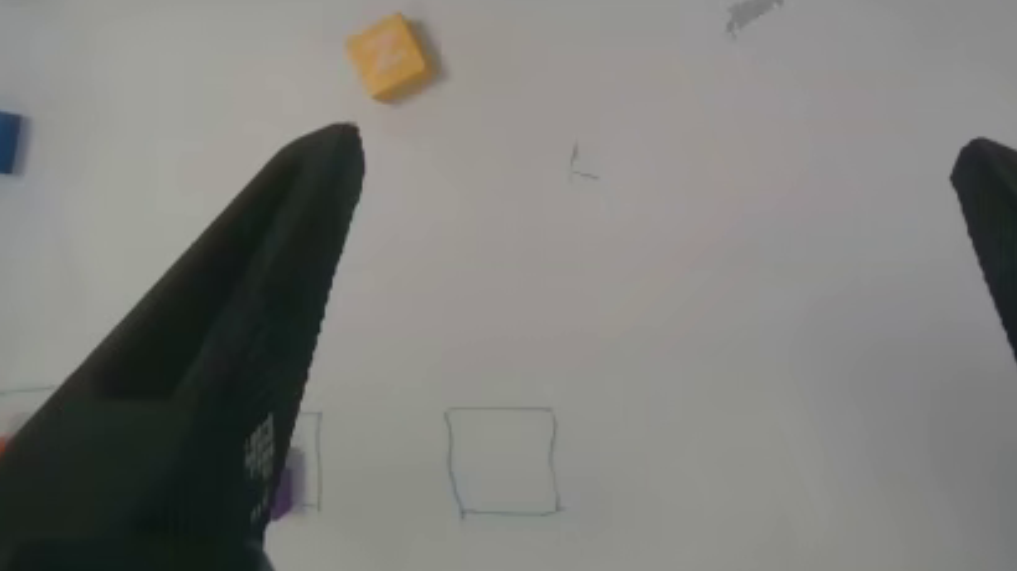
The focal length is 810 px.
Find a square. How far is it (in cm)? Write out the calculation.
Position in the image: (497, 435)
Edge pixels: (503, 408), (503, 515)
Size in the image = 515 - 408 = 107 px
Real size ≈ 4.8 cm
Depth = focal length · real size / size in the image = 810 · 4.8 / 107 = 36.3 cm
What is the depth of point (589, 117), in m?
0.371
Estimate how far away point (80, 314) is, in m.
0.382
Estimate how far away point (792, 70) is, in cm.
36.6
